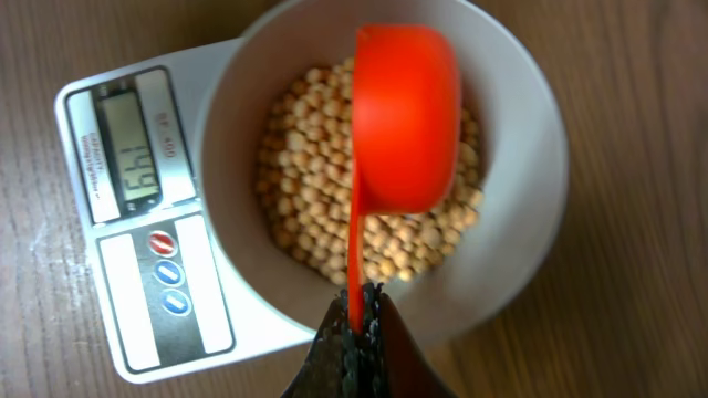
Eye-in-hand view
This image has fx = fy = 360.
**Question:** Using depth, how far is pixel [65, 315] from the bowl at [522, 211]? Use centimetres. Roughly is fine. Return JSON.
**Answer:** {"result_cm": 22}

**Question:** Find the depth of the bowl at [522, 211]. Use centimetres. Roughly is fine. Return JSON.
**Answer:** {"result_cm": 12}

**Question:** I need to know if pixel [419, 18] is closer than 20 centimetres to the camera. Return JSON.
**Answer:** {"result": true}

